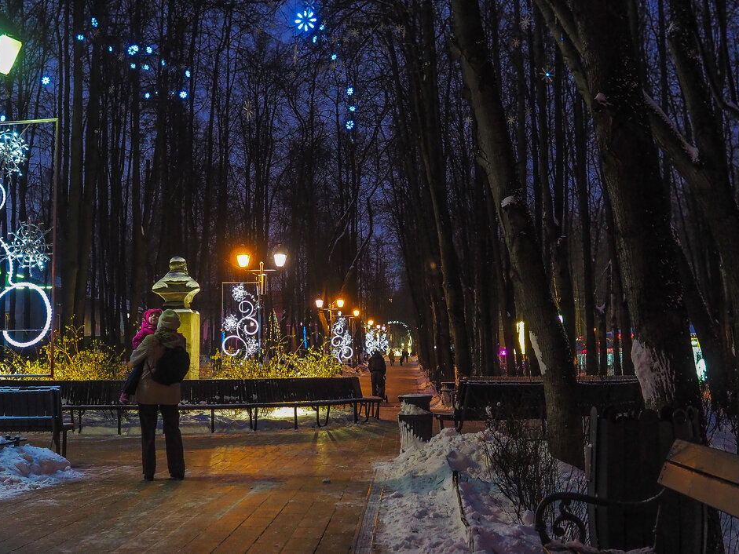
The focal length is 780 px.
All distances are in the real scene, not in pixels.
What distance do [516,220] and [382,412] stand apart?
37.7 ft

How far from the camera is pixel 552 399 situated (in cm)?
853

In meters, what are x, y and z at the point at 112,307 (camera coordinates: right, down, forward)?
(-9.49, 1.12, 28.64)

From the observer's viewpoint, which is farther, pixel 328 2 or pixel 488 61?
pixel 328 2

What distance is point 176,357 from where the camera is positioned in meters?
8.46

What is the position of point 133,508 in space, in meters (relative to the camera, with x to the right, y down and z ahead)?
(-2.05, 2.02, 6.75)

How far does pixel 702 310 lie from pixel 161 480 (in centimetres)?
803

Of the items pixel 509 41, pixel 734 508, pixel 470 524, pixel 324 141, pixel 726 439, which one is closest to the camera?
pixel 734 508

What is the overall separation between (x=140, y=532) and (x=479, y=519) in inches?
98.6

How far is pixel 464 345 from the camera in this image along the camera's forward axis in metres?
18.6

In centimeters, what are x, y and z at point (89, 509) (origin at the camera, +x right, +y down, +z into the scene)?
(-243, 202, 672)

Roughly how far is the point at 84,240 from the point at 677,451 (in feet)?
58.7

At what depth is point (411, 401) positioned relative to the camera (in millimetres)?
11333

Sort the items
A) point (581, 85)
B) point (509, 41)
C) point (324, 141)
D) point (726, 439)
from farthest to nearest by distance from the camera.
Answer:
point (324, 141), point (509, 41), point (726, 439), point (581, 85)

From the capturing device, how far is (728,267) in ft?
30.3

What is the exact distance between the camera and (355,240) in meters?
37.1

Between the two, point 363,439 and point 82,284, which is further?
point 82,284

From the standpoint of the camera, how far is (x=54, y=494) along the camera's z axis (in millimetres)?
7494

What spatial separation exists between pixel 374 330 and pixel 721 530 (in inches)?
2695

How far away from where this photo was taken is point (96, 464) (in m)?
9.73

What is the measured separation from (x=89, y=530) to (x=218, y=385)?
8761 mm

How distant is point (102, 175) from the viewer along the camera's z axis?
25.4m

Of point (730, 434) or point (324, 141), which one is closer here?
point (730, 434)
